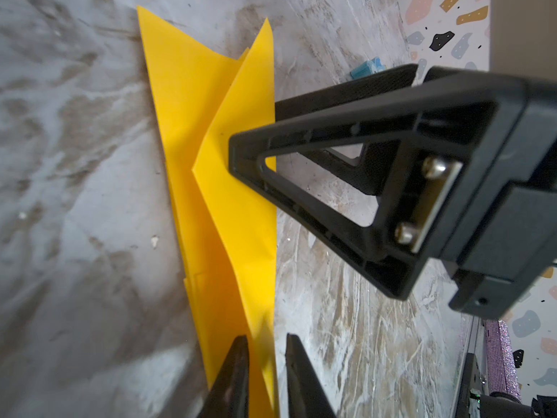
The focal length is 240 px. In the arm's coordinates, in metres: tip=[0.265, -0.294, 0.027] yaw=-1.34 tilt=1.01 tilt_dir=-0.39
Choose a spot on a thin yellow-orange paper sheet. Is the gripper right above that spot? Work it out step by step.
Thin yellow-orange paper sheet: pixel (198, 82)
Where the gripper would land: (266, 354)
Gap right in the image ~ -0.032 m
Gap up in the image ~ 0.107 m
Image right, in the arm's axes = (cos(yaw), sin(yaw)) = (cos(-1.34), sin(-1.34)) = (0.229, -0.973)
Image up, in the arm's axes = (-sin(yaw), cos(yaw)) = (0.973, 0.229)
Move = gap right * image right + gap up * image up = -0.032 * (0.229, -0.973) + 0.107 * (0.973, 0.229) = (0.097, 0.056) m
New position = tip + move = (0.265, -0.294) + (0.097, 0.056) = (0.362, -0.238) m
Distance to move = sqrt(0.097**2 + 0.056**2) = 0.112 m
Lined up (within 0.02 m)? 0.112 >= 0.02, so no
